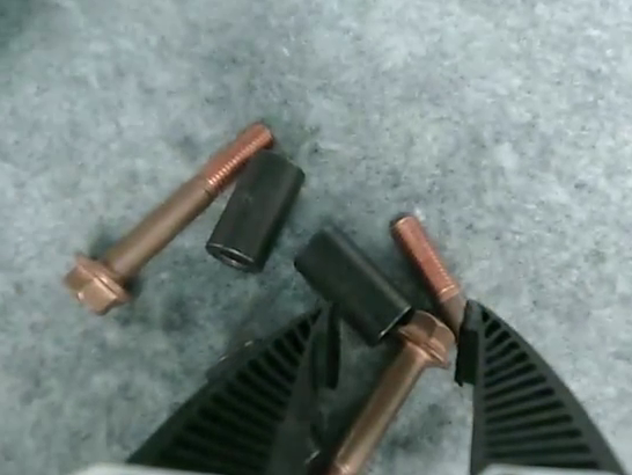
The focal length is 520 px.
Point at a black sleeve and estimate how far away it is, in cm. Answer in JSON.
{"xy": [351, 286], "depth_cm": 14.2}
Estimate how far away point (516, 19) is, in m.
0.203
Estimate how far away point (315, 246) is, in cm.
14.6
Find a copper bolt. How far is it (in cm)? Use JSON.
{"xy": [384, 400], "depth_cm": 13.8}
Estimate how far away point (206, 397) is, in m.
0.091
